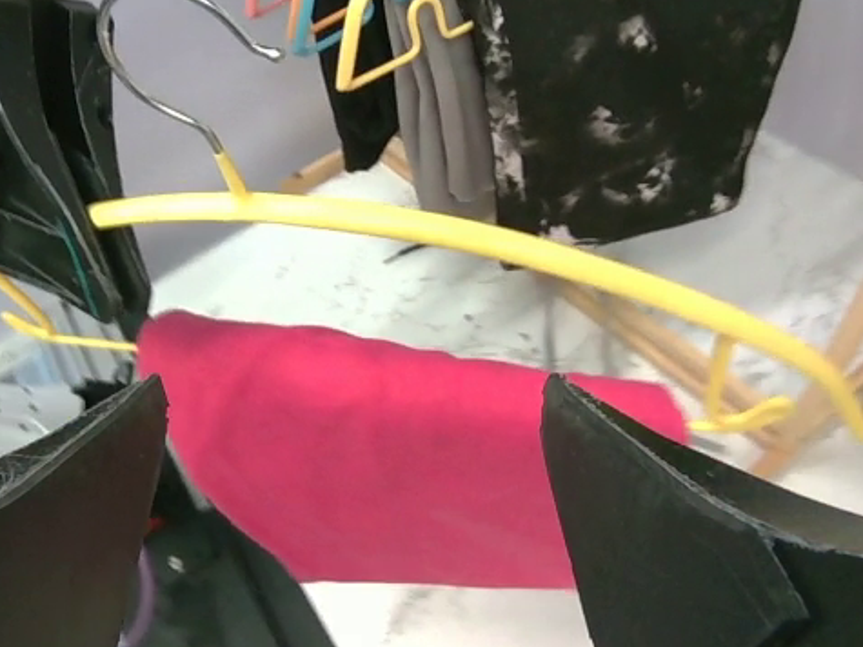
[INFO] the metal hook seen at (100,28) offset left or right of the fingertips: Left by 4in.
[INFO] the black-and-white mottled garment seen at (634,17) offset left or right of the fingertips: Right by 7in.
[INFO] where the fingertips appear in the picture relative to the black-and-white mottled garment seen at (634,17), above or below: Below.
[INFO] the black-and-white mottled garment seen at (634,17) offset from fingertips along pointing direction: 14in.
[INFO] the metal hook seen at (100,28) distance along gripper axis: 7in.
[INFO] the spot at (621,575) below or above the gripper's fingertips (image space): Below.
